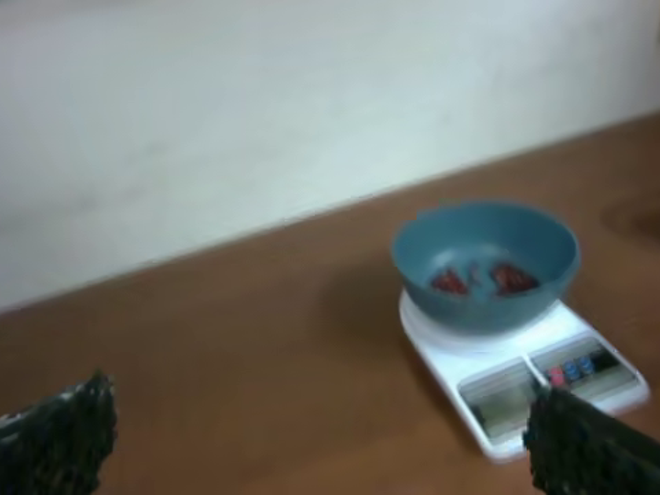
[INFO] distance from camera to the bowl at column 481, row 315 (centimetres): 37.4
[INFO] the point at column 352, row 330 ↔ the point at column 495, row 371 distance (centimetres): 16.3
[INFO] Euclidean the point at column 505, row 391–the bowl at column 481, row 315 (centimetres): 7.1
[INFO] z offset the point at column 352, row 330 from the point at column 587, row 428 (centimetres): 42.6
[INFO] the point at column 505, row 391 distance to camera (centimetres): 38.3
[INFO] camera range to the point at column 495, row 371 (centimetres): 39.8
